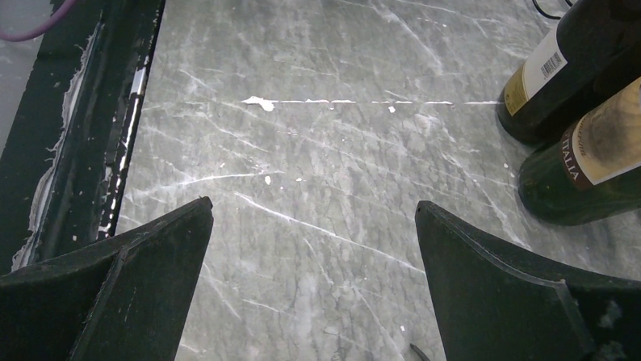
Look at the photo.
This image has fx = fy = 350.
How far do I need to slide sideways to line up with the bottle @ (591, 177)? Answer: 18.7 centimeters right
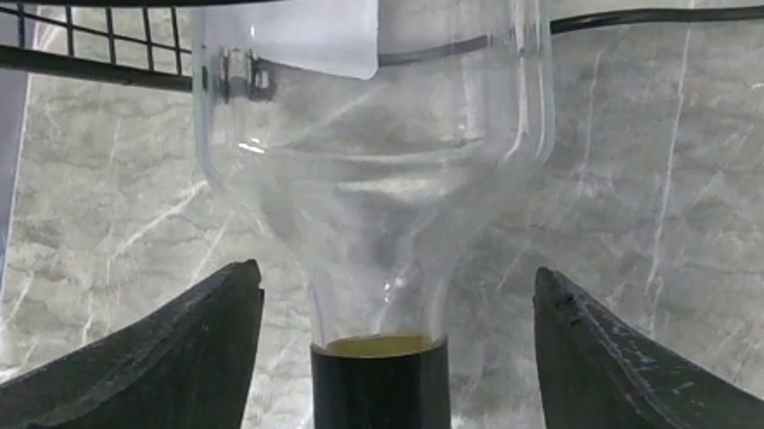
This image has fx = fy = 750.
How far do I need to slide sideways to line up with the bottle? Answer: 0.3 centimeters left
